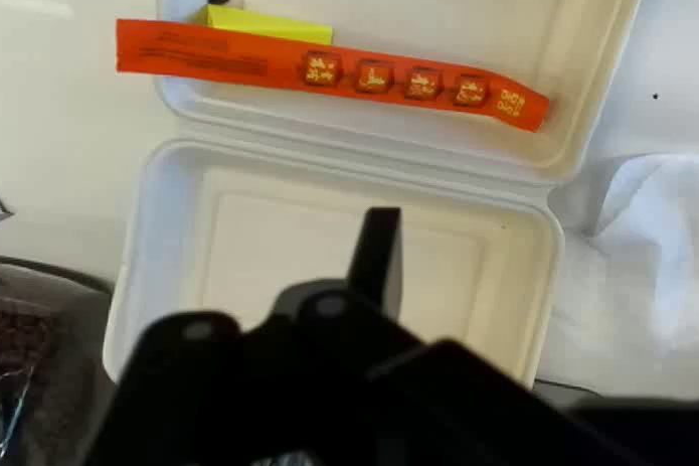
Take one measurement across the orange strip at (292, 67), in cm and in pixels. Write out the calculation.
Physical size: about 21.8 cm
Endpoints: (118, 42), (548, 105)
Apparent size = sqrt((548 - 118)^2 + (105 - 42)^2) = 435 px
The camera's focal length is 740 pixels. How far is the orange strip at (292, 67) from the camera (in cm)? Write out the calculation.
Distance from the camera = focal length * physical size / apparent size = 740 * 21.8 / 435 = 37.1 cm
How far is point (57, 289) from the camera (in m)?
0.489
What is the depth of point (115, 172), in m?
0.465
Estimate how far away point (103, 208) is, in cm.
48.3
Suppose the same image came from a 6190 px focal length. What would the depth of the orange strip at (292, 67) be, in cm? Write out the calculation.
Distance from the camera = focal length * physical size / apparent size = 6190 * 21.8 / 435 = 310.2 cm
